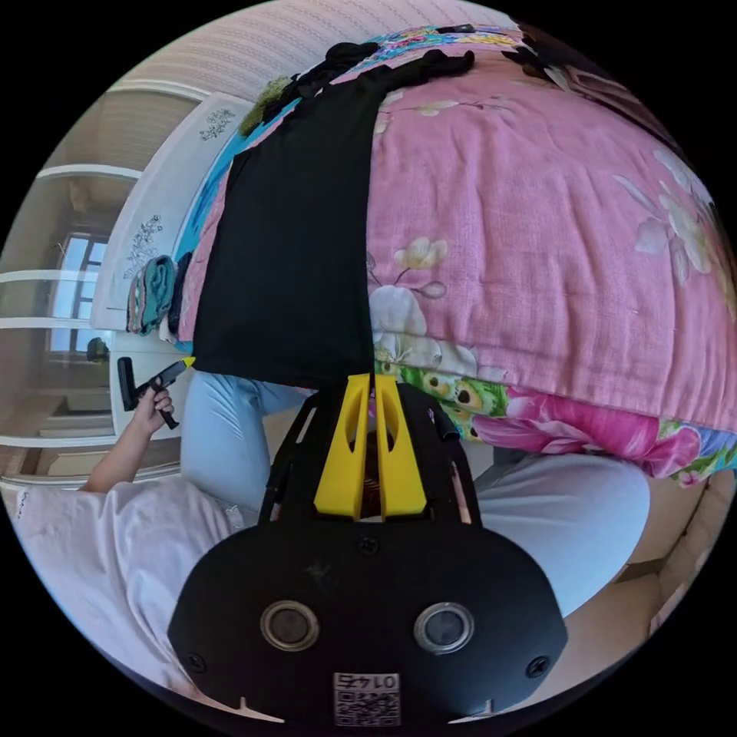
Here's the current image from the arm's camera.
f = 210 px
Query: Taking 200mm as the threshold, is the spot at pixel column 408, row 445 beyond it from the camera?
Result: no
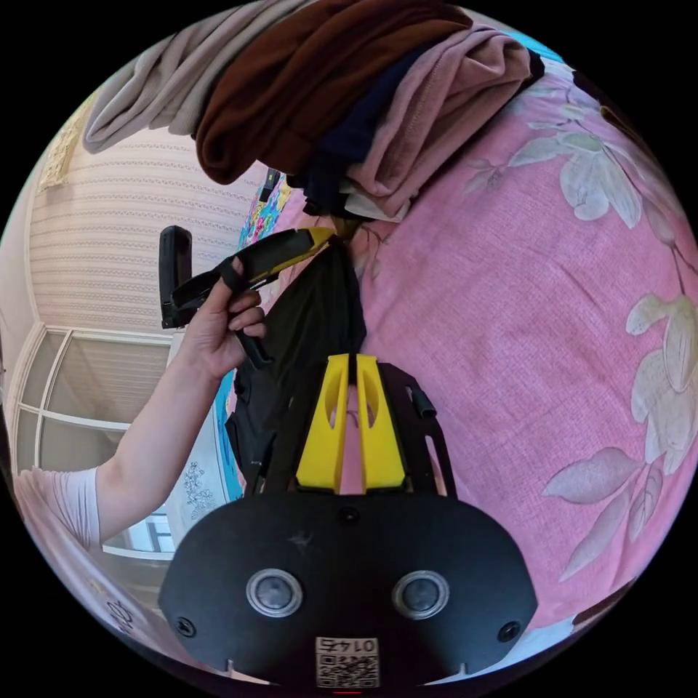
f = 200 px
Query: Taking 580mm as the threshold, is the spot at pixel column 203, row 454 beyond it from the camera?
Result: yes
